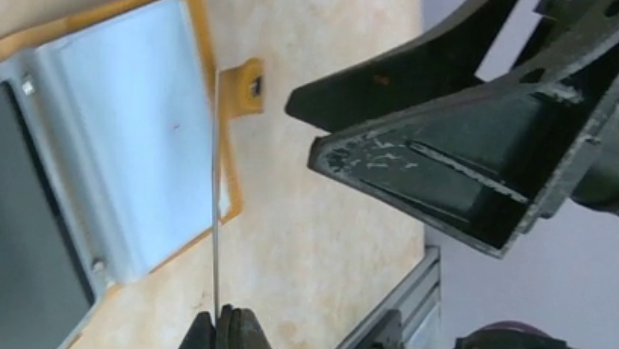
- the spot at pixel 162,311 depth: 28.4 centimeters
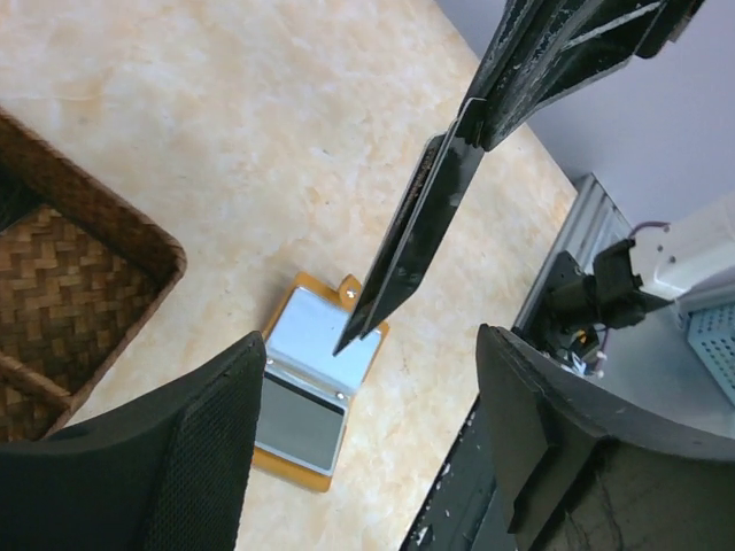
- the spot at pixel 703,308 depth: 86.7 centimeters
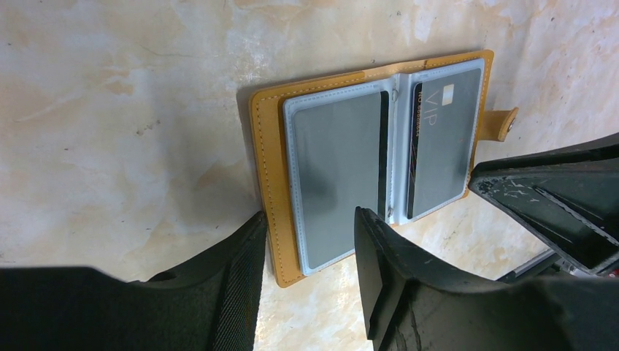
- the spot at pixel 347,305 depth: 21.7 centimeters
